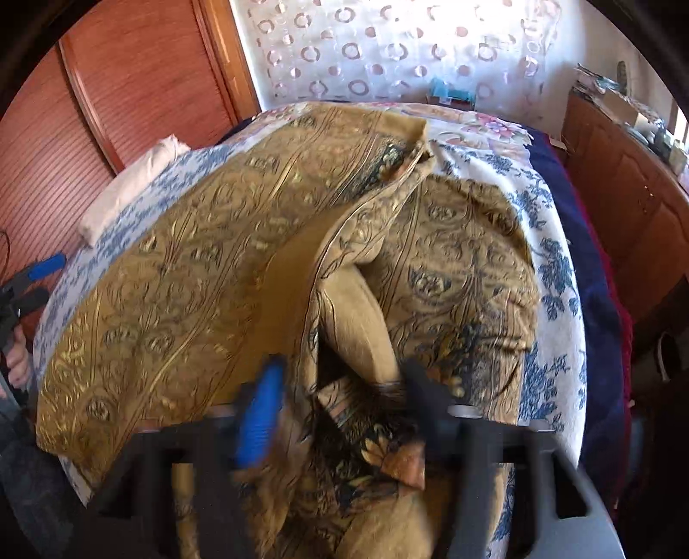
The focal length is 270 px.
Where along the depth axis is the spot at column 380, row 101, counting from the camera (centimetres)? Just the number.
154.8

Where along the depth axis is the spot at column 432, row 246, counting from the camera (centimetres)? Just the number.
14.5

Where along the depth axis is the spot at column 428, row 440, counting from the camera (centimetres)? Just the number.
6.8

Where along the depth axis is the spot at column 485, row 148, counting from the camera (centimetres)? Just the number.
73.1

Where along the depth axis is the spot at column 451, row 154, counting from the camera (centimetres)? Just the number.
21.8

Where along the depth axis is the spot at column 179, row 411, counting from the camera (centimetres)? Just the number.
11.0

